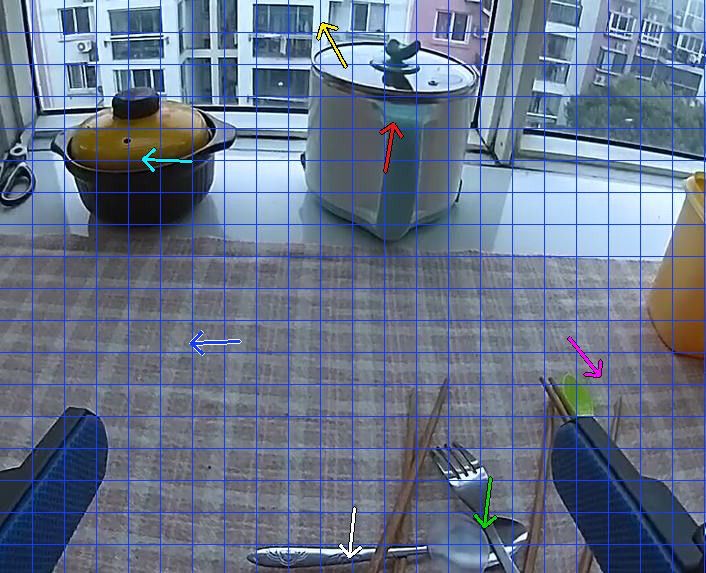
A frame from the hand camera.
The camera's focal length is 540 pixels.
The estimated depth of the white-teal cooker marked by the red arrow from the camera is 44 centimeters.
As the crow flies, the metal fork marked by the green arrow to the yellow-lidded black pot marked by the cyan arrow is 42 centimeters.
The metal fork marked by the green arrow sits 30 centimeters from the camera.
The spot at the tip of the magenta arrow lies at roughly 42 centimeters from the camera.
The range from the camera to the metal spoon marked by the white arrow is 29 centimeters.
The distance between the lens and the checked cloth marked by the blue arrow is 41 centimeters.
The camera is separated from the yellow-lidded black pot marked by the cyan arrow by 47 centimeters.
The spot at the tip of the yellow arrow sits 63 centimeters from the camera.
